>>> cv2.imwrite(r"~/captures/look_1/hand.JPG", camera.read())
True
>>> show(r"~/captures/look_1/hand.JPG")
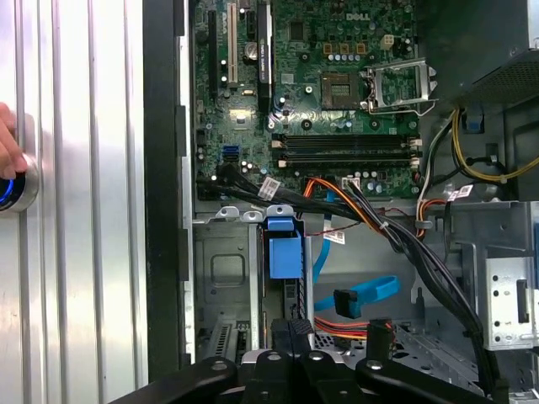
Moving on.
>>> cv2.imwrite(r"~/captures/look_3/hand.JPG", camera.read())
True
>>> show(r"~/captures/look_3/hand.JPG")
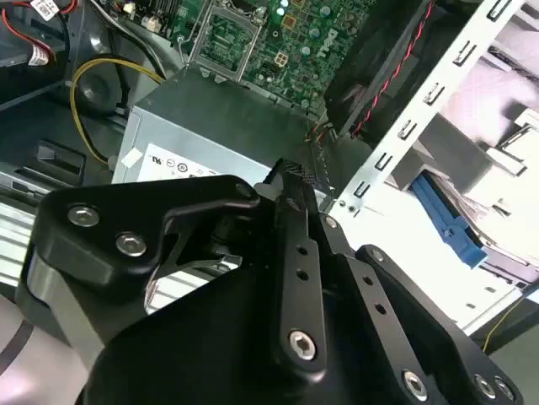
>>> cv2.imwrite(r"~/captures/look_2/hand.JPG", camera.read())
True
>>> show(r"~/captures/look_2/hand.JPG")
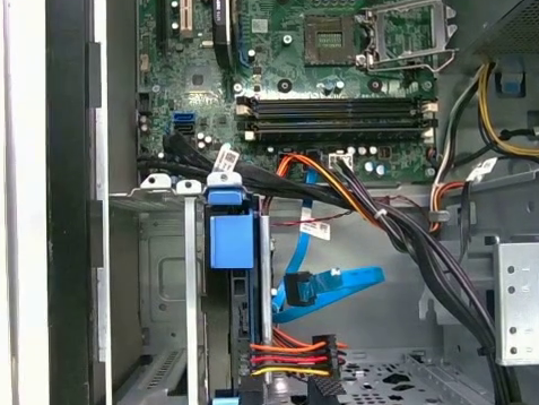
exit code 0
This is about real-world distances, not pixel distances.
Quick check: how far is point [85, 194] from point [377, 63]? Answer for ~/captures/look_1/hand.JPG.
0.355 m
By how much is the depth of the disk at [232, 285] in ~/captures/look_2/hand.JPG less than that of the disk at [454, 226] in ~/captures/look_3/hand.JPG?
0.046 m
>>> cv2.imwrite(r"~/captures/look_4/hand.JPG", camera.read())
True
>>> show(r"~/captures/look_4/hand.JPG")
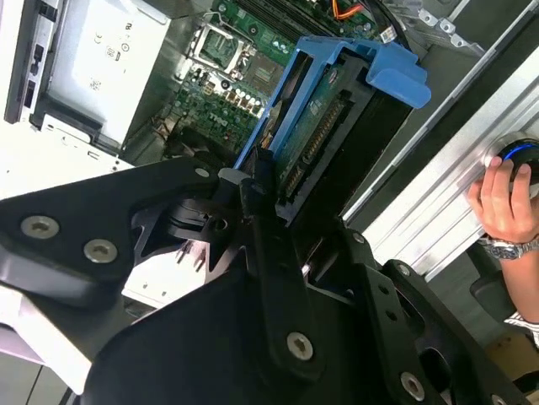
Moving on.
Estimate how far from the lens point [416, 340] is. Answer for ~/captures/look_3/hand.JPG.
0.094 m
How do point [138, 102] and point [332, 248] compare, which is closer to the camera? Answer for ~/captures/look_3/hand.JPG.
point [332, 248]
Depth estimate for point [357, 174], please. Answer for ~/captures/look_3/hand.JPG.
0.202 m
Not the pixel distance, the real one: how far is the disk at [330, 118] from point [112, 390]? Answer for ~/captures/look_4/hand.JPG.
0.093 m
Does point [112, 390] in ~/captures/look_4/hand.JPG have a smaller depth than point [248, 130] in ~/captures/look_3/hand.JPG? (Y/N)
Y
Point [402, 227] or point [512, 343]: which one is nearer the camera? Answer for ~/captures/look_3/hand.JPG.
point [402, 227]
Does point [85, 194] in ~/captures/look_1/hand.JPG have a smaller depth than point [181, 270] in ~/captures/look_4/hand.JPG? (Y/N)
Y
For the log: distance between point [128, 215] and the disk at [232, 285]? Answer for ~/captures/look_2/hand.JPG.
0.147 m
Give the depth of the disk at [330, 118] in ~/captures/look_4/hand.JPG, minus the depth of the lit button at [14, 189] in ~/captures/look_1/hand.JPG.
-0.231 m
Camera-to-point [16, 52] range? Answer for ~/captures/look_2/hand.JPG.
0.386 m
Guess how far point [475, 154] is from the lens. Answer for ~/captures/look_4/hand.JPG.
0.492 m
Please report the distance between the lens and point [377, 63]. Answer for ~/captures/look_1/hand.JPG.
0.367 m
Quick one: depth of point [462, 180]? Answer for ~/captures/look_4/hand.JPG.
0.514 m
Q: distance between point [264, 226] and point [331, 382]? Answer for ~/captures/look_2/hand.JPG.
0.099 m
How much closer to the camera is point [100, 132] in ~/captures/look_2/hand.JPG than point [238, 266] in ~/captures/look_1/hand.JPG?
0.156 m
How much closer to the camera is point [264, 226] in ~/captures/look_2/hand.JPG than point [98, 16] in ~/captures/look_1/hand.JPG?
0.140 m
